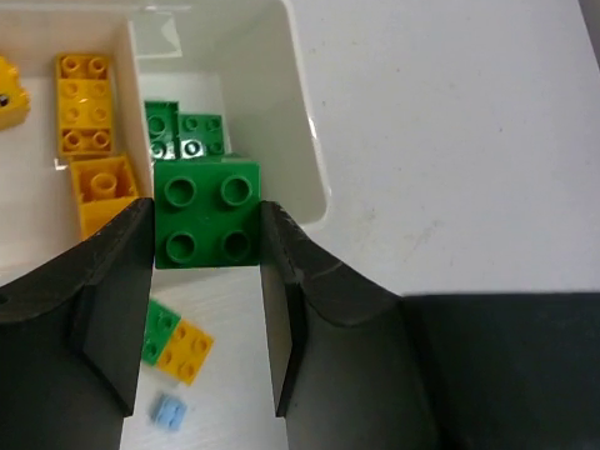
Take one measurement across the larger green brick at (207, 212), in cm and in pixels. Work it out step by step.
True span ≈ 3.2 cm
Edges: (207, 160), (208, 267)
Apparent span = √((208 − 207)² + (267 − 160)²) = 107 px
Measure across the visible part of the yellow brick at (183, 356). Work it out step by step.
True span ≈ 3.0 cm
Edges: (173, 375), (198, 329)
Apparent span = √((198 − 173)² + (375 − 329)²) = 52 px
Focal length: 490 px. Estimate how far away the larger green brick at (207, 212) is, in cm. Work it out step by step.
Distance = focal length × true span ÷ apparent span = 490 × 3.2 ÷ 107 = 14.7 cm
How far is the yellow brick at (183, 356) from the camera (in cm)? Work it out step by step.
Distance = focal length × true span ÷ apparent span = 490 × 3.0 ÷ 52 = 28.3 cm
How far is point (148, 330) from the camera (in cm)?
26.8
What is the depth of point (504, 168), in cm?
45.1
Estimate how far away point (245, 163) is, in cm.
14.6
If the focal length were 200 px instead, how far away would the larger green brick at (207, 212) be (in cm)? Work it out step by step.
Distance = focal length × true span ÷ apparent span = 200 × 3.2 ÷ 107 = 6.0 cm
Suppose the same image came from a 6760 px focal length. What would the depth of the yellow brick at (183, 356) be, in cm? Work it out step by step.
Distance = focal length × true span ÷ apparent span = 6760 × 3.0 ÷ 52 = 390.0 cm
